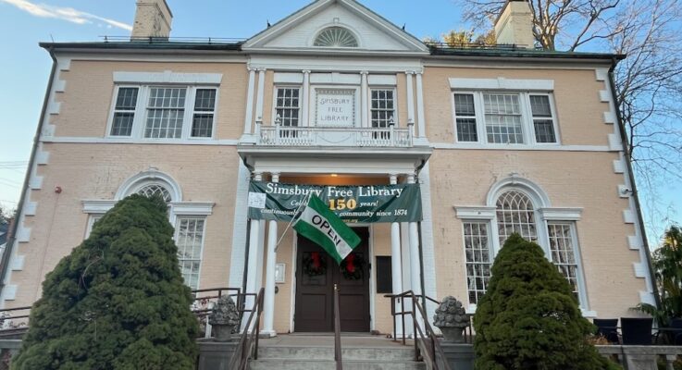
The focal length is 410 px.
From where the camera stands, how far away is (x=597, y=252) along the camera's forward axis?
10953 mm

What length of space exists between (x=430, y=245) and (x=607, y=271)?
4.65 metres

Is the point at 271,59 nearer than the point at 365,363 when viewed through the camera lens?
No

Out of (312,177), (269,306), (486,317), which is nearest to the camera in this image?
(486,317)

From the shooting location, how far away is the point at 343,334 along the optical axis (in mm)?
10234

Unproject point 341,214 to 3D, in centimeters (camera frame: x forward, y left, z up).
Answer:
(988, 0, -70)

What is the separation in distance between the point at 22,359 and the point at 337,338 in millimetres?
4042

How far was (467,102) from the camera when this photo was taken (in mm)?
12602

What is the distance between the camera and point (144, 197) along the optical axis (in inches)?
271

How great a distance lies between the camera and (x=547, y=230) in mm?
11172

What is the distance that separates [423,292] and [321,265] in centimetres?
300

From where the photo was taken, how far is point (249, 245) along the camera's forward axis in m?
10.1

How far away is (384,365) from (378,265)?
412 centimetres

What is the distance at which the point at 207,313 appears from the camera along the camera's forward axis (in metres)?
9.31

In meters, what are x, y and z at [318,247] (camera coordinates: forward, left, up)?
(11.36, 0.61, -1.72)

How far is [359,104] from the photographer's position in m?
12.2

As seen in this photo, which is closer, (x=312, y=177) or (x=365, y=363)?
(x=365, y=363)

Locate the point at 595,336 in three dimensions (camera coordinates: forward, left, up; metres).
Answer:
(8.59, -5.29, -3.15)

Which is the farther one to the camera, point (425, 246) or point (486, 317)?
point (425, 246)

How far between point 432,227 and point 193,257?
6.37 m

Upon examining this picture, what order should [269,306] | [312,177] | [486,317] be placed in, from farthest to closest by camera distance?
1. [312,177]
2. [269,306]
3. [486,317]

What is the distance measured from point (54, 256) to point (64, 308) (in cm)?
628

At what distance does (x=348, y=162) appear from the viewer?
10.5 m
